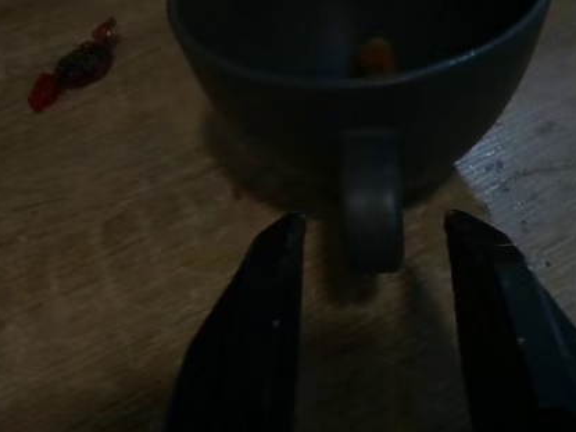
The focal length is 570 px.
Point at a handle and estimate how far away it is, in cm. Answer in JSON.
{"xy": [369, 209], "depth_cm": 10.6}
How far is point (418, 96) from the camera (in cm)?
11.1
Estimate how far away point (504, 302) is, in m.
0.08
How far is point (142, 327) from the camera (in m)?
0.15
